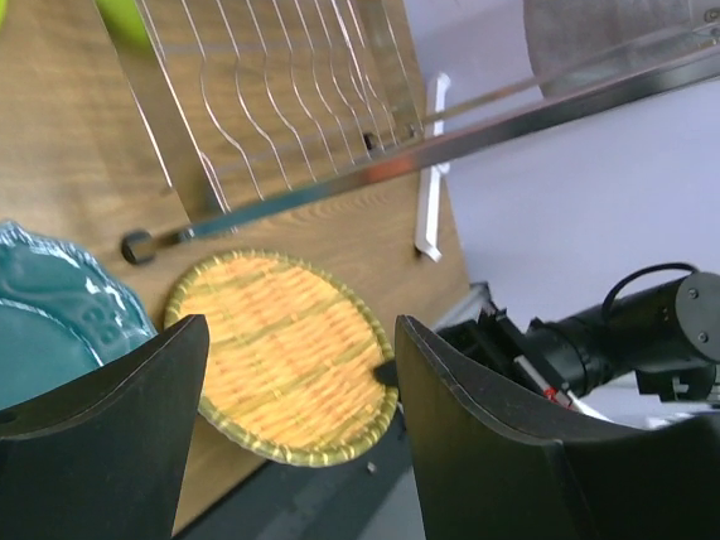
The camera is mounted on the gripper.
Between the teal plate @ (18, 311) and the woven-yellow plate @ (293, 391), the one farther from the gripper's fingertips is the woven-yellow plate.
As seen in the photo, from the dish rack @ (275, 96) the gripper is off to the right.
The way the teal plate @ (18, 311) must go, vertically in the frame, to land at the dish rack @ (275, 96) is up.
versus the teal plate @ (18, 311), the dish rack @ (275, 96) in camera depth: farther
